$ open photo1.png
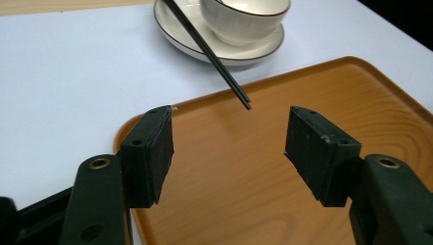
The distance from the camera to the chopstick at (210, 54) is 24 cm.
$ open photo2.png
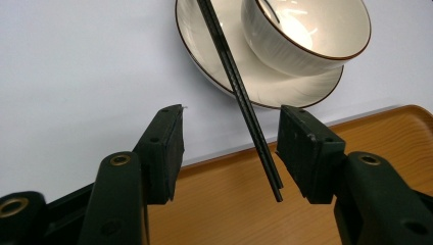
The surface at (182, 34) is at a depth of 18 cm.
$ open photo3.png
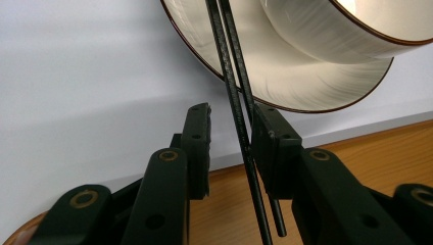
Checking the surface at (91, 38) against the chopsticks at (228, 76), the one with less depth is the chopsticks at (228, 76).
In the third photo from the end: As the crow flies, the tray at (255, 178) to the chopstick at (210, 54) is 14 cm.
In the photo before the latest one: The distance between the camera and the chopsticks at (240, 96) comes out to 16 cm.
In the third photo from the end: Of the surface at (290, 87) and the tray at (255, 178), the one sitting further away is the surface at (290, 87).
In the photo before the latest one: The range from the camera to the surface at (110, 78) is 18 cm.
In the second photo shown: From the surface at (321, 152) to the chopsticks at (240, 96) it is 9 cm.
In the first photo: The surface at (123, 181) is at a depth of 7 cm.
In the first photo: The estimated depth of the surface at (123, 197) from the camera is 6 cm.
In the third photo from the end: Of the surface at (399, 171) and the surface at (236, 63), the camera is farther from the surface at (236, 63).
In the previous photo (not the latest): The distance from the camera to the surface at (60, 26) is 18 cm.
